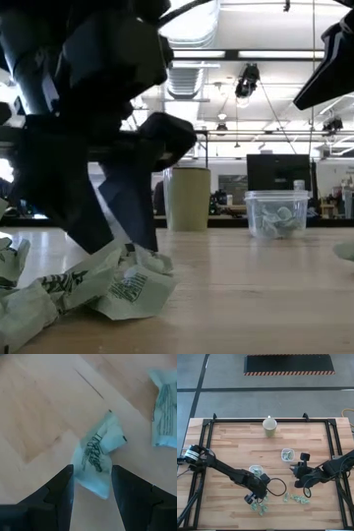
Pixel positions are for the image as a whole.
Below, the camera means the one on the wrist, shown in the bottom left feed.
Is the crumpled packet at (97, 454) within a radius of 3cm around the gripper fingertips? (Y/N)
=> Y
